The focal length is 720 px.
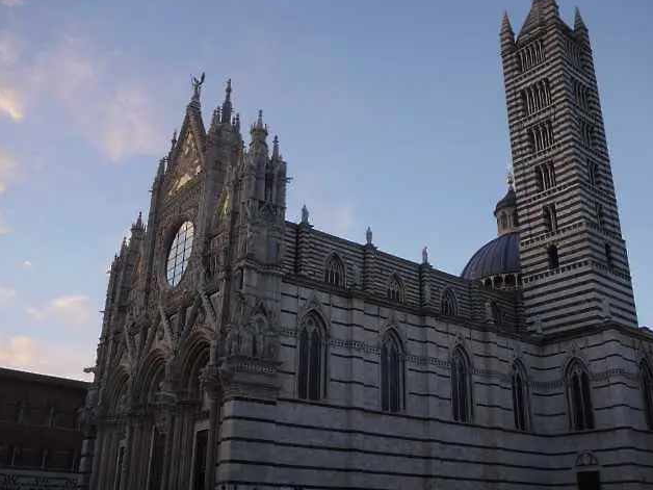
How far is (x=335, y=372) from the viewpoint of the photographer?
2882 cm

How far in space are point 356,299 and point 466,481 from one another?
30.2 feet

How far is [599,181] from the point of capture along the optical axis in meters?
39.5

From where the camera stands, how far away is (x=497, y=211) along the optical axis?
56856 millimetres

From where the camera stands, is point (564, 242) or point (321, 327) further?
point (564, 242)

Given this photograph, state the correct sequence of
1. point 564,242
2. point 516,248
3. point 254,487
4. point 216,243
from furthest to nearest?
point 516,248 > point 564,242 > point 216,243 > point 254,487

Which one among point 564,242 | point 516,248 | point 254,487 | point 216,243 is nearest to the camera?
point 254,487

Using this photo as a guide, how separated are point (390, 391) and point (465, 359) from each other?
16.1ft

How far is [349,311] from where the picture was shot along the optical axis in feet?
99.0

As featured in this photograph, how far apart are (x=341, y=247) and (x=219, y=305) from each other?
888 cm

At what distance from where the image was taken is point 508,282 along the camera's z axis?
46.1 metres

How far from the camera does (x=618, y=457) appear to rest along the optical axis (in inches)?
1255

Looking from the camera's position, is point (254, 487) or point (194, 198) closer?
point (254, 487)

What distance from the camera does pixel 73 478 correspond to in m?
43.7

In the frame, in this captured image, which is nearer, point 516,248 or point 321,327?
point 321,327

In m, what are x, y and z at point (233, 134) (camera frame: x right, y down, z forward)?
(-4.43, -5.25, 34.52)

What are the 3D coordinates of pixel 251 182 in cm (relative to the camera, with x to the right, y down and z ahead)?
(-302, -251, 2912)

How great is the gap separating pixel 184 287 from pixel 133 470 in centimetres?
826

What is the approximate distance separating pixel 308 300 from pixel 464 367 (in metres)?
9.11

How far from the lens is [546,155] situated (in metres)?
39.8

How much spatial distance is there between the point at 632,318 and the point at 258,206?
2107 centimetres

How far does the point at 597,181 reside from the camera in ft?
130

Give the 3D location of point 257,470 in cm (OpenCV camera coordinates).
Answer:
(-239, 780, 2519)
